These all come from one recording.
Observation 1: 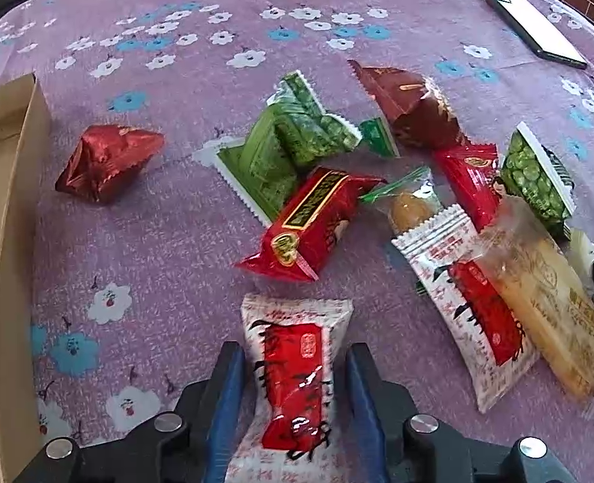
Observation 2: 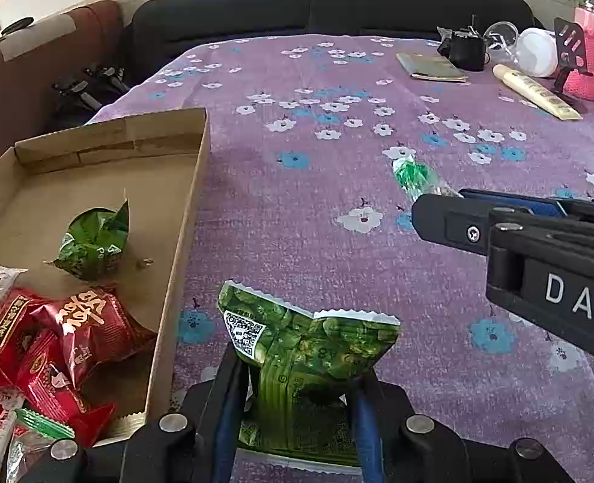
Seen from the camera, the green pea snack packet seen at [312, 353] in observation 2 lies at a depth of 0.094 m.
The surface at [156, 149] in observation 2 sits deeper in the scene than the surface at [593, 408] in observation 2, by 0.179 m.
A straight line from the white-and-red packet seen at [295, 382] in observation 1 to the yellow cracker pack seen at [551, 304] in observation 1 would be 0.101 m long.
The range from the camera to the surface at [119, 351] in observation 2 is 0.141 m.
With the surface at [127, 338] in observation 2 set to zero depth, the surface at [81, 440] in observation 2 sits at -0.036 m.
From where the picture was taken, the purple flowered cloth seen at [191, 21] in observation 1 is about 0.271 m away.
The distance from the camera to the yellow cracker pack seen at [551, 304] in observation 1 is 0.116 m.
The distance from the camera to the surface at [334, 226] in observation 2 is 0.224 m.
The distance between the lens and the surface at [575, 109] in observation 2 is 0.376 m.
